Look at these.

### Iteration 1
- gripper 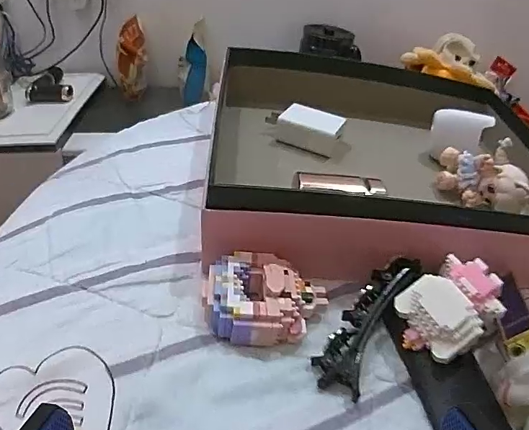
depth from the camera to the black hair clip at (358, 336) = 21cm
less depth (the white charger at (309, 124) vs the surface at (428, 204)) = the surface at (428, 204)
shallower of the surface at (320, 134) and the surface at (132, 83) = the surface at (320, 134)

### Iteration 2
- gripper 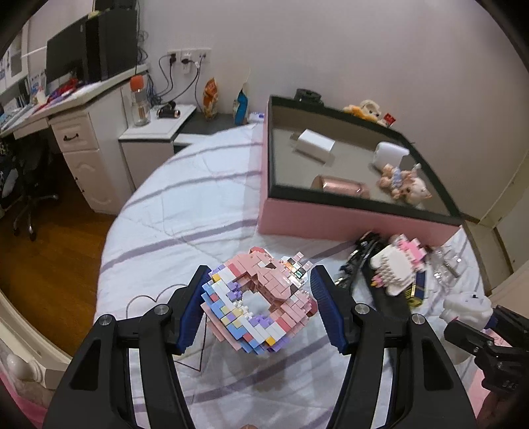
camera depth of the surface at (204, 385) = 10cm

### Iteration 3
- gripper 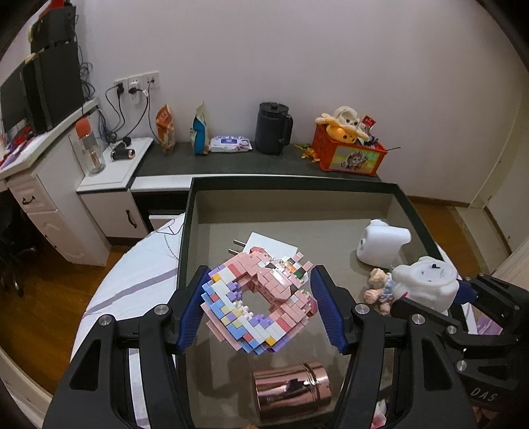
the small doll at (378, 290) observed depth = 18cm
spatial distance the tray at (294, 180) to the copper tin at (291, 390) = 21cm
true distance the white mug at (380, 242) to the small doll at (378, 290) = 5cm
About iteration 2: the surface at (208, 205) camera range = 20cm

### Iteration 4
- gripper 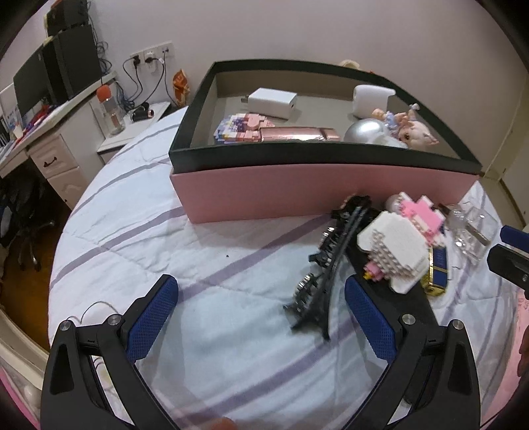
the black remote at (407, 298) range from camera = 9cm
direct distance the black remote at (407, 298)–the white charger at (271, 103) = 22cm
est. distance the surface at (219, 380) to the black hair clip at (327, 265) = 9cm
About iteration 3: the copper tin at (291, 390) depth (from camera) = 10cm
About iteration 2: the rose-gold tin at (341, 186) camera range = 18cm
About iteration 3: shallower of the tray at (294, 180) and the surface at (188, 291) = the surface at (188, 291)
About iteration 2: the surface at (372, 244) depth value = 18cm
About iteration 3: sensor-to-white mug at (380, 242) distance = 19cm
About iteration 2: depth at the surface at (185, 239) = 17cm
